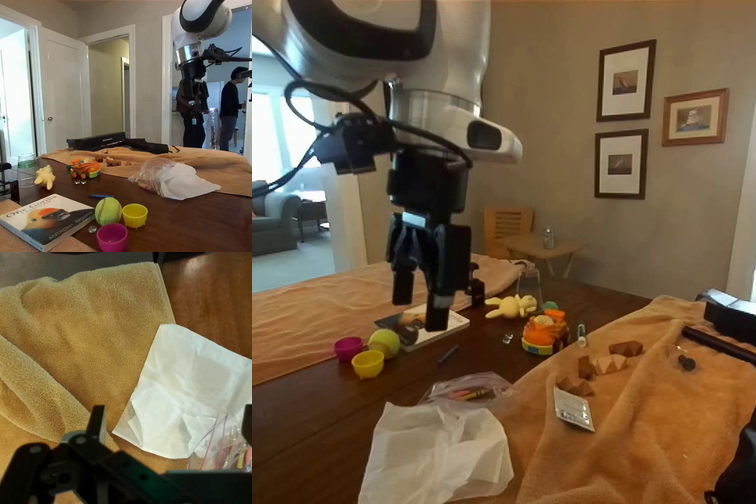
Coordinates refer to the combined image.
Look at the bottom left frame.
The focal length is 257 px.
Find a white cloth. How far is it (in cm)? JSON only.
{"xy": [181, 388], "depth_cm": 39.6}
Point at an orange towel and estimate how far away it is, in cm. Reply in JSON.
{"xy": [97, 339], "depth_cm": 40.5}
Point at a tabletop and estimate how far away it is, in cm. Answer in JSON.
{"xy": [234, 297], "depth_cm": 38.5}
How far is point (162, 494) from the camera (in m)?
0.075
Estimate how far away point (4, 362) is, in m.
0.385
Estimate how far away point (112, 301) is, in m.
0.392
